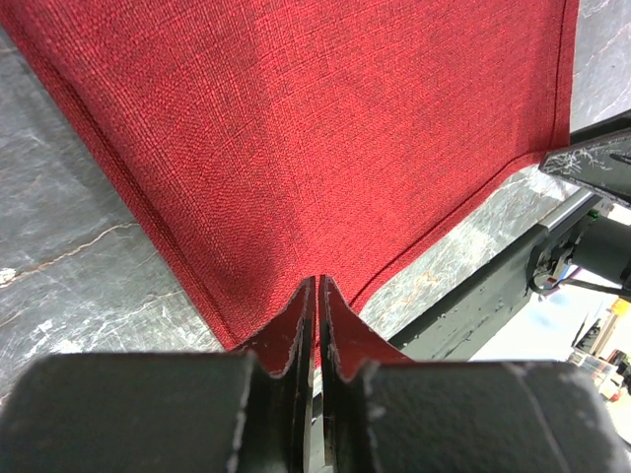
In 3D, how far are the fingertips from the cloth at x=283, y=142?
About 0.055 meters straight-line.
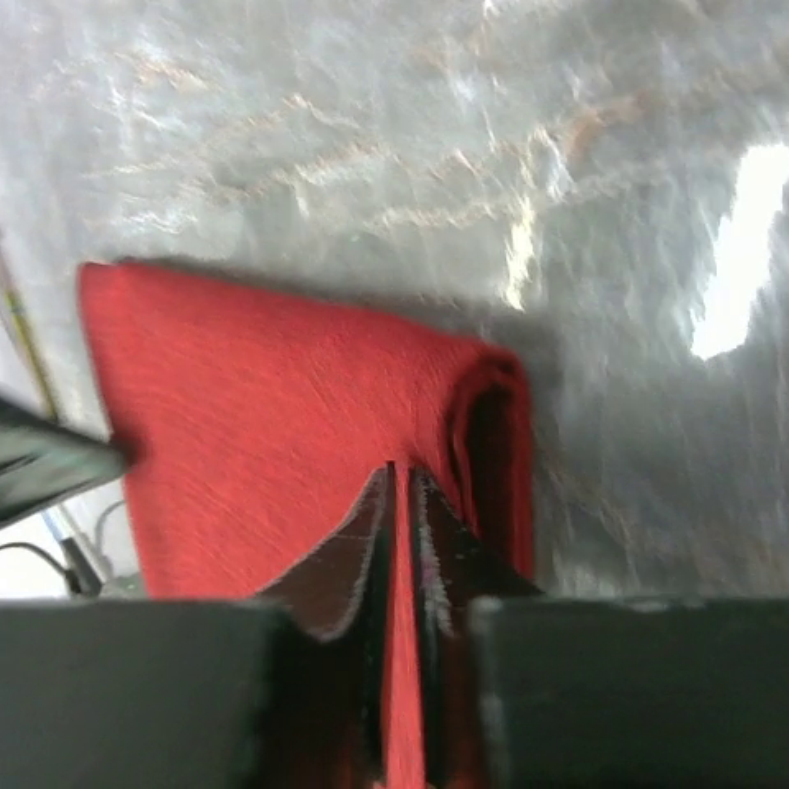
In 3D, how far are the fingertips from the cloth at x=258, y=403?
About 0.075 meters straight-line.
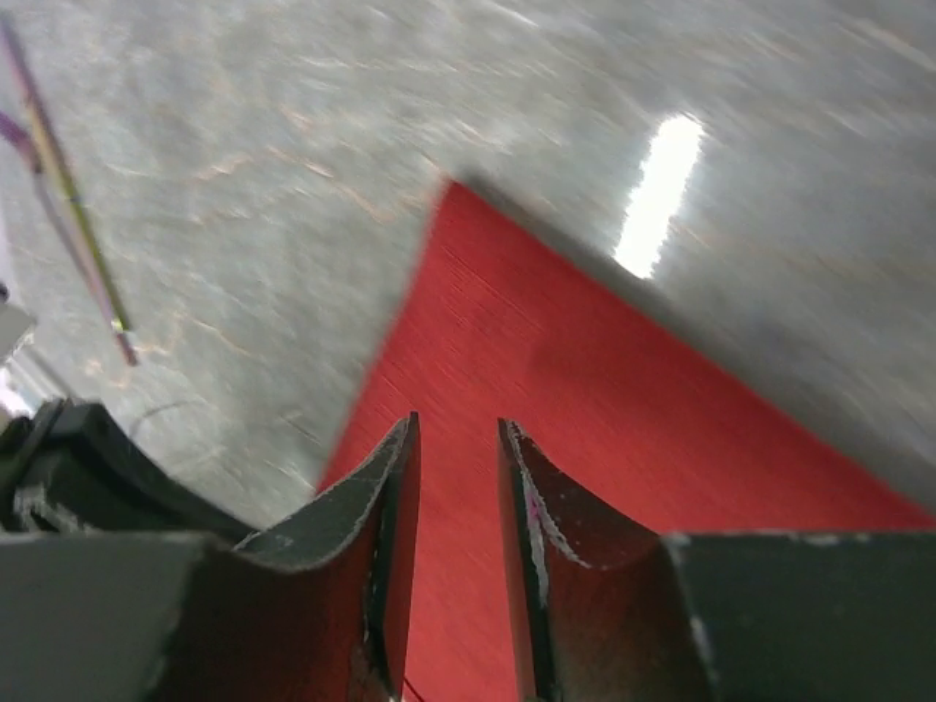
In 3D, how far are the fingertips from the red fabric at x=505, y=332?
About 0.058 meters straight-line.
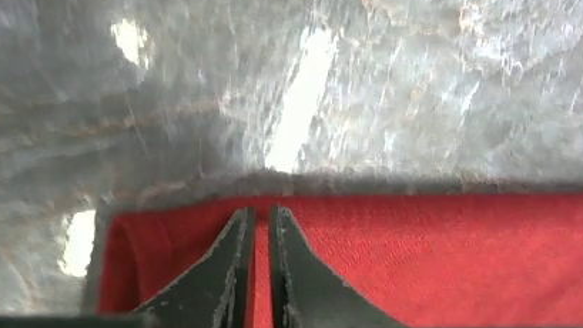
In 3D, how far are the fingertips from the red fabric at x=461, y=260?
About 0.114 meters straight-line.
